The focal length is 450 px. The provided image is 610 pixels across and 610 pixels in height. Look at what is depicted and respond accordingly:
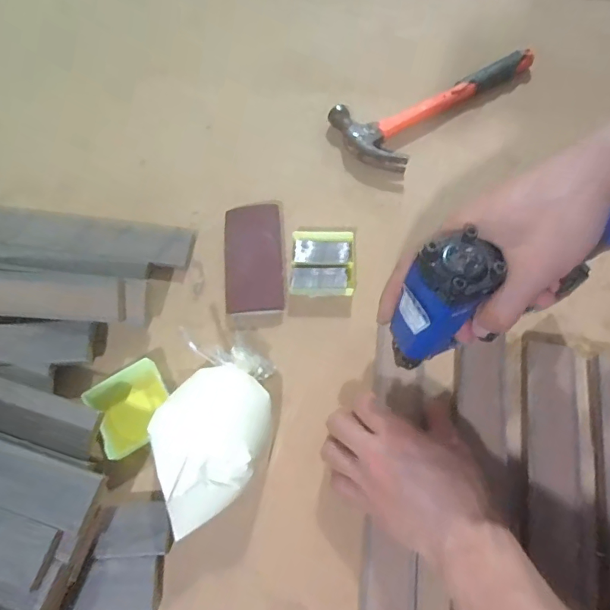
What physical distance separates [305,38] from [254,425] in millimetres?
520

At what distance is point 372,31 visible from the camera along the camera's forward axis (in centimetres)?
61.1

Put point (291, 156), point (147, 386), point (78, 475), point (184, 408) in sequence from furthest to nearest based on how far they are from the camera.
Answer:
point (291, 156) > point (147, 386) > point (184, 408) > point (78, 475)

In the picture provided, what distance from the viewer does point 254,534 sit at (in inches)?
14.63

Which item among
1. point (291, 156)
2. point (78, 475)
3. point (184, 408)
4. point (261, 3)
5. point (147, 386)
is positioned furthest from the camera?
point (261, 3)

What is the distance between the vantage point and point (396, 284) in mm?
320

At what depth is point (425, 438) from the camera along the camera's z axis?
33.6cm

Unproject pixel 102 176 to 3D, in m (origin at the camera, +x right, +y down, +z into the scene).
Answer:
(-0.228, -0.145, 0.513)

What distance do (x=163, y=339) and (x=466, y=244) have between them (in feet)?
0.981

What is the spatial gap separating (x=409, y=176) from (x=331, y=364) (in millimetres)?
225

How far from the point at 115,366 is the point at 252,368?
0.133 m

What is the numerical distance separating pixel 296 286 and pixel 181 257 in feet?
0.409

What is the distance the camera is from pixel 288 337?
0.440 metres

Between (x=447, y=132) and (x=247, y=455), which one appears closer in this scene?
(x=247, y=455)

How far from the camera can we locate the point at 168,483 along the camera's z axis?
0.340 m

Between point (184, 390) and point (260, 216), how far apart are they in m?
0.184

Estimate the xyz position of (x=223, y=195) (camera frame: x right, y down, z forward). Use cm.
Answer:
(-8.7, -11.7, 48.9)

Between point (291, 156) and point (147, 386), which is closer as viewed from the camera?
point (147, 386)

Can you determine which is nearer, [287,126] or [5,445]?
[5,445]

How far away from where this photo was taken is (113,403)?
1.359ft

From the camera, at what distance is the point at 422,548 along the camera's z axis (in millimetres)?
320

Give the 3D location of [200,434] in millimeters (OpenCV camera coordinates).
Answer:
(-83, 103, 360)

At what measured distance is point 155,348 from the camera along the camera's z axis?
436mm
